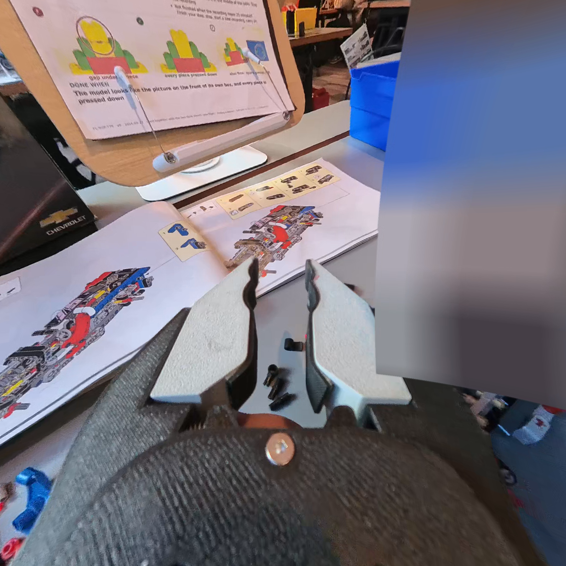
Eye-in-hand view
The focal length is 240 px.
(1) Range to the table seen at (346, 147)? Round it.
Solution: around 45 cm
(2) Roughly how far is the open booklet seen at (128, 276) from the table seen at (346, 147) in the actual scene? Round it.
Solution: around 43 cm
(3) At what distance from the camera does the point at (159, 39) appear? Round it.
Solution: around 26 cm
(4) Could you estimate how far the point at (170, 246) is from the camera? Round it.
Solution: around 25 cm
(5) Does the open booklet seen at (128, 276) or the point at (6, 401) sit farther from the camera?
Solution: the open booklet seen at (128, 276)
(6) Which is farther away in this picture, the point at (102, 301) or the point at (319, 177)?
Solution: the point at (319, 177)
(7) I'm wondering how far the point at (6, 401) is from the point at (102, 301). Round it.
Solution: around 9 cm
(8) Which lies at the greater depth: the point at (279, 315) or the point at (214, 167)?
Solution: the point at (214, 167)
